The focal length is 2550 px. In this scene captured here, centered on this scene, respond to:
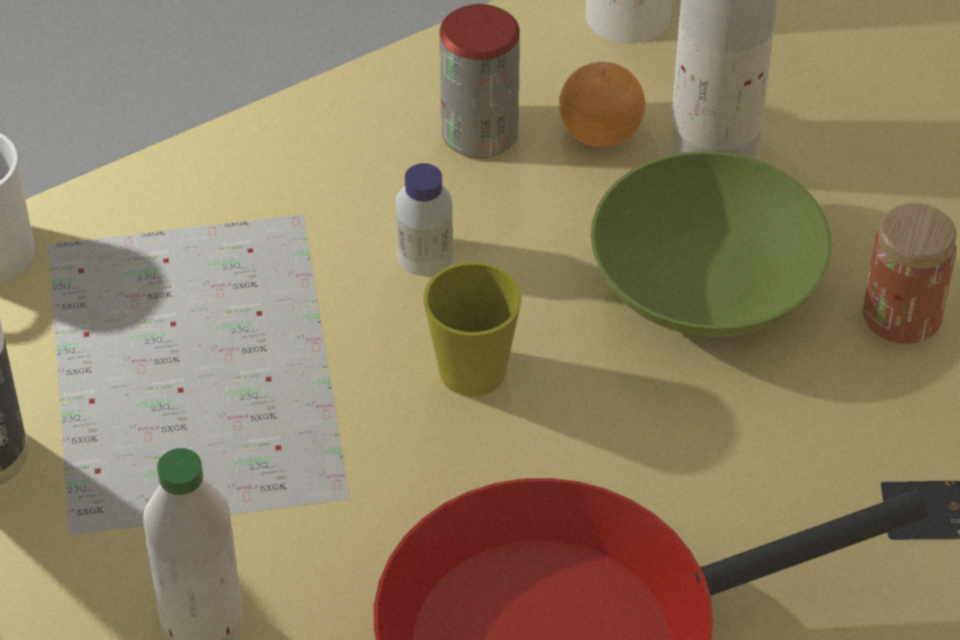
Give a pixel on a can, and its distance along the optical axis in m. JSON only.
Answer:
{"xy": [479, 80], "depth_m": 2.081}

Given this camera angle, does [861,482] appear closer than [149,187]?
Yes

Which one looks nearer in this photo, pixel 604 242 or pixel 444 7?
pixel 604 242

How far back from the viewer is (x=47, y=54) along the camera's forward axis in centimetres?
331.2

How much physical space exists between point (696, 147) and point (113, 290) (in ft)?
1.61

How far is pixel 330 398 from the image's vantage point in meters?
1.99

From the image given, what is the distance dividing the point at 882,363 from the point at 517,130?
1.236ft

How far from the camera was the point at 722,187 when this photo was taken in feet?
6.88

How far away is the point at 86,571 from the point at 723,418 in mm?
499

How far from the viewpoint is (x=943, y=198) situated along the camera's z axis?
2.12 meters

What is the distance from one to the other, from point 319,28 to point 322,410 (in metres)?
1.44

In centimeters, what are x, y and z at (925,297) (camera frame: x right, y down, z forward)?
(34.4, -1.7, 197.3)

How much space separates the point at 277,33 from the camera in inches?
131.41

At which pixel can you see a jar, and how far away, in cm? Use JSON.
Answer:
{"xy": [910, 273], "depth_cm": 195.4}

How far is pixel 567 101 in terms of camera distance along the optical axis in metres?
2.13

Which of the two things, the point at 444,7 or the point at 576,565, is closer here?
the point at 576,565

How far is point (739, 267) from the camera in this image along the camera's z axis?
206.9 cm

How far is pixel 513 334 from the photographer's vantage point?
195.2 centimetres

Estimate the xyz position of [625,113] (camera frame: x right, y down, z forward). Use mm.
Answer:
(121, -171, 2120)
